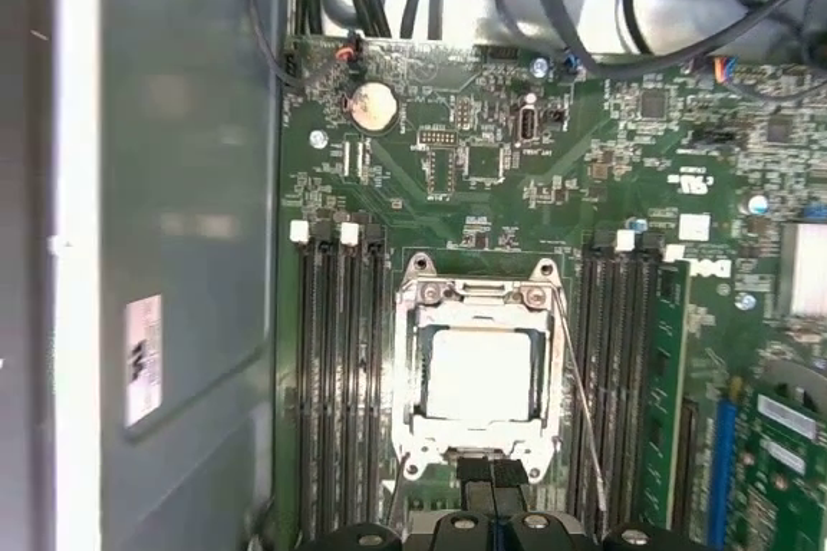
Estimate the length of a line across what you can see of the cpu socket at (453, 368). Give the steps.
True size ~ 7.7 cm
Opposite edges: (394, 365), (562, 374)
Size in the image = sqrt((562 - 394)**2 + (374 - 365)**2) = 168 px
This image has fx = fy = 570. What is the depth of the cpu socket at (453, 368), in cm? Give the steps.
Distance from the camera = focal length * true size / size in the image = 570 * 7.7 / 168 = 26.1 cm
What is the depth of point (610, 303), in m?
0.258
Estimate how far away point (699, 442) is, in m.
0.268
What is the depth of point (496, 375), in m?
0.252
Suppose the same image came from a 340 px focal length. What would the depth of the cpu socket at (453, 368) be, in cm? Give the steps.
Distance from the camera = focal length * true size / size in the image = 340 * 7.7 / 168 = 15.6 cm
